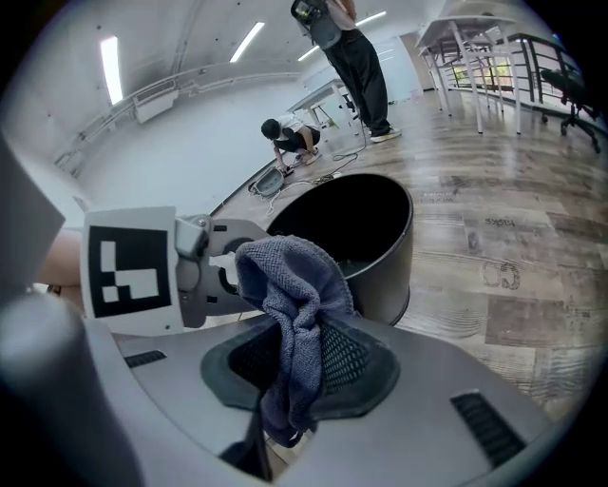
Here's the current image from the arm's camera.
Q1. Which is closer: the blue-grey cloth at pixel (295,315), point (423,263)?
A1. The blue-grey cloth at pixel (295,315)

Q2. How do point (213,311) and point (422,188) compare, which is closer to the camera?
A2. Point (213,311)

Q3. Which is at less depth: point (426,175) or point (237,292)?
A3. Point (237,292)

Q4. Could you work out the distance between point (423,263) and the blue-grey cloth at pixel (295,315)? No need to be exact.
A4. Approx. 35 centimeters

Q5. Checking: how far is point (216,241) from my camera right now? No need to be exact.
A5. Approx. 14 centimeters

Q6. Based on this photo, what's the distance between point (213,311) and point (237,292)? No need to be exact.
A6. Approx. 3 centimeters

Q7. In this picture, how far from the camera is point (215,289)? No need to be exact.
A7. Approx. 13 centimeters

